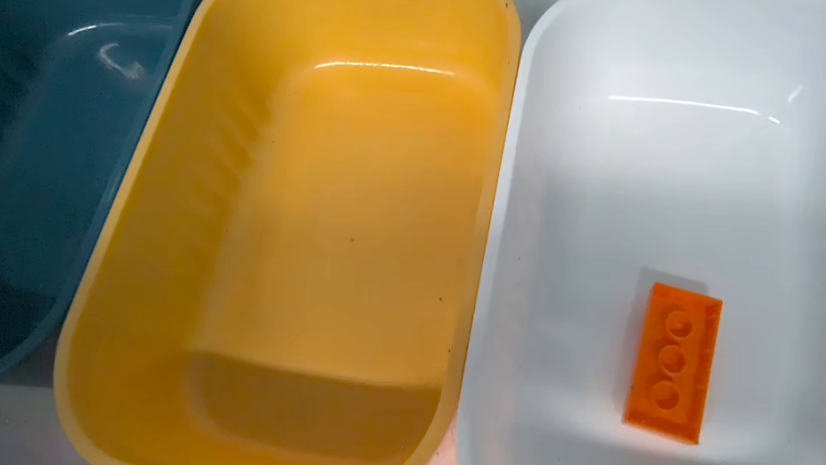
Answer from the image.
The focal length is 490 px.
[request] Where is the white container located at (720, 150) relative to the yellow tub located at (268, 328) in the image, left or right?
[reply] right
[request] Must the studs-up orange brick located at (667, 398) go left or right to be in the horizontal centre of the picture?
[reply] left
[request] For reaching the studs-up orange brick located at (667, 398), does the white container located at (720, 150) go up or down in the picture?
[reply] down
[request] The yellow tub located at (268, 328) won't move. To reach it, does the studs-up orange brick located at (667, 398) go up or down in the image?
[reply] up
